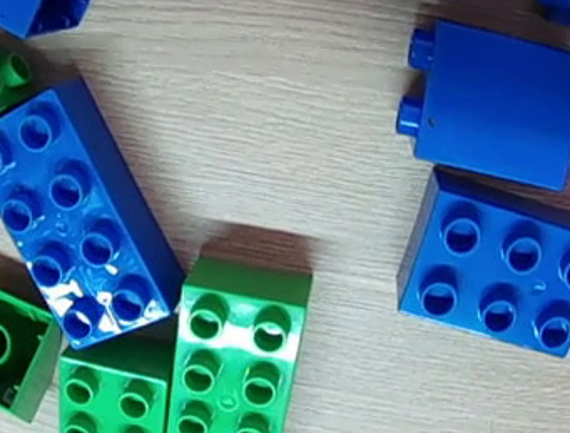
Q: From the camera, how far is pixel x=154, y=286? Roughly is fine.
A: It's 7 inches away.
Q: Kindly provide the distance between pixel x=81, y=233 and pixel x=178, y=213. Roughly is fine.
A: The distance is about 1 inch.
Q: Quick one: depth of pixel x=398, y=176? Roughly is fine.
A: Pixel x=398, y=176 sits about 7 inches away.
